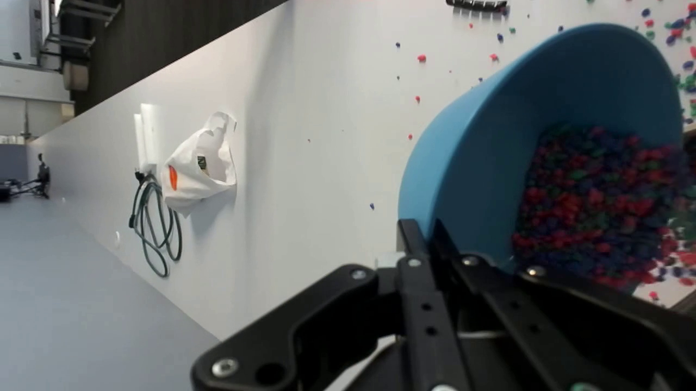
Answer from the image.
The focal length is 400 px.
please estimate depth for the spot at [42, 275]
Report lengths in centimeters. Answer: ~161.5 cm
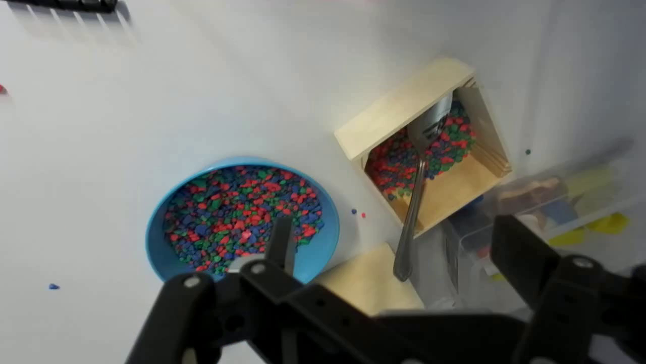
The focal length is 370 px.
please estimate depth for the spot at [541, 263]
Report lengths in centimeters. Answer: ~12.6 cm
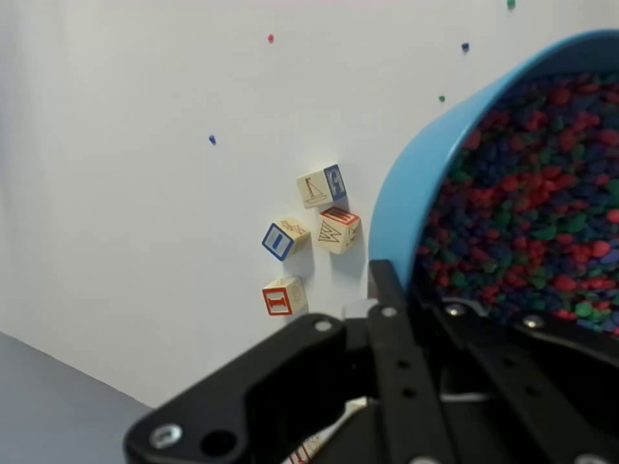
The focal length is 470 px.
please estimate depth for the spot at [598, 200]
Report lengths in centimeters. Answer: ~21.3 cm
